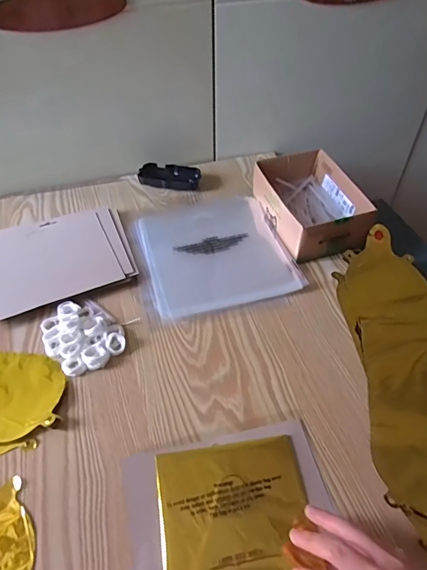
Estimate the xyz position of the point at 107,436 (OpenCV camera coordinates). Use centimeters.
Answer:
(-11.6, 16.6, 45.9)

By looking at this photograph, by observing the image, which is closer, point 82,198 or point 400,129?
point 82,198

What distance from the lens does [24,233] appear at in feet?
2.216

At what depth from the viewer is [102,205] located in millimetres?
728

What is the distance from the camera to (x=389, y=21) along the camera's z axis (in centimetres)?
82.2

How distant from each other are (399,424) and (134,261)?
1.369ft

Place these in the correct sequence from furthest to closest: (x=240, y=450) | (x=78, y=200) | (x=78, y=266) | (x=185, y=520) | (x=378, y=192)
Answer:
(x=378, y=192) > (x=78, y=200) > (x=78, y=266) > (x=240, y=450) > (x=185, y=520)

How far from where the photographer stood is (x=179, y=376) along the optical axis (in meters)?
0.509

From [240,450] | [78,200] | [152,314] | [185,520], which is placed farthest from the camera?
[78,200]

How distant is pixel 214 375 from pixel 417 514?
0.818 ft

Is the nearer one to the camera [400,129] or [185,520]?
[185,520]

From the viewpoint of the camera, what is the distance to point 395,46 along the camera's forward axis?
2.794 feet

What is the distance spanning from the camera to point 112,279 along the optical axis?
0.604 metres

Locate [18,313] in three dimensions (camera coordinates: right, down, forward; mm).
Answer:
(-271, 40, 582)

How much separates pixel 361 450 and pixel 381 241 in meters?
0.326

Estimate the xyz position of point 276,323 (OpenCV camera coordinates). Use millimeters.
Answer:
(85, 51, 565)

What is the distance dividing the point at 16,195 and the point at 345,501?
703 mm

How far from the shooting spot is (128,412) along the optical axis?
1.575ft

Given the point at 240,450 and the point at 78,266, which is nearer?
the point at 240,450

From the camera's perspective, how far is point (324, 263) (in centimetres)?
64.0

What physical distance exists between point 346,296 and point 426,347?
120 mm

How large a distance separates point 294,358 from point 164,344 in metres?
0.167

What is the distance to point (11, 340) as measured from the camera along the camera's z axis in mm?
550
